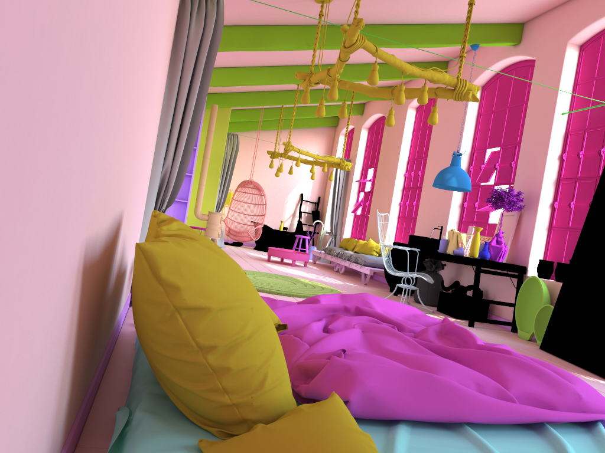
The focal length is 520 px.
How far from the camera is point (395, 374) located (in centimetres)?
186

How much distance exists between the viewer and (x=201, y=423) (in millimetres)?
1578

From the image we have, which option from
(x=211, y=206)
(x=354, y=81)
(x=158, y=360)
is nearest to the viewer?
(x=158, y=360)

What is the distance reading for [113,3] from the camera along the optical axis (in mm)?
1148

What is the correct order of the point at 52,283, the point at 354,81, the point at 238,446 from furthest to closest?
the point at 354,81 → the point at 238,446 → the point at 52,283

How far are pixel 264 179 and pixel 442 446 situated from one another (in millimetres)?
13368

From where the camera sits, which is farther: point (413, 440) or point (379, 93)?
point (379, 93)

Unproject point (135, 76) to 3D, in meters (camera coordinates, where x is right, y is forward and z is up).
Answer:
(-0.59, 1.85, 0.55)

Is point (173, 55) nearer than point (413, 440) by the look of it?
No

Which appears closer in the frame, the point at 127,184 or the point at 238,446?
the point at 238,446

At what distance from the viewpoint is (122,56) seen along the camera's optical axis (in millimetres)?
1435

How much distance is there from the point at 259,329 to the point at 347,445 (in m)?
0.44

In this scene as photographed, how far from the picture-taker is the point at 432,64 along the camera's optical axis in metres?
9.13

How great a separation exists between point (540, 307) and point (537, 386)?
4.24m

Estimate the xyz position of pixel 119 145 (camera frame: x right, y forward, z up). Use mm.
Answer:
(-595, 1700, 283)

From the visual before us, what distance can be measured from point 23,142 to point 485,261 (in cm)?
613

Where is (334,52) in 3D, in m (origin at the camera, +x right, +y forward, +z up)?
(0.48, 7.91, 2.73)

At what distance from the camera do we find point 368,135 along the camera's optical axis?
516 inches

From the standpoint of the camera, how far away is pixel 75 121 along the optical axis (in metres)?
0.94

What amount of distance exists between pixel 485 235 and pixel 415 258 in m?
1.23

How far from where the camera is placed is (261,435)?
1388 millimetres

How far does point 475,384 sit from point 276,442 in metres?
1.01

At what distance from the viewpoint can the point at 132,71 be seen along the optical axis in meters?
1.74
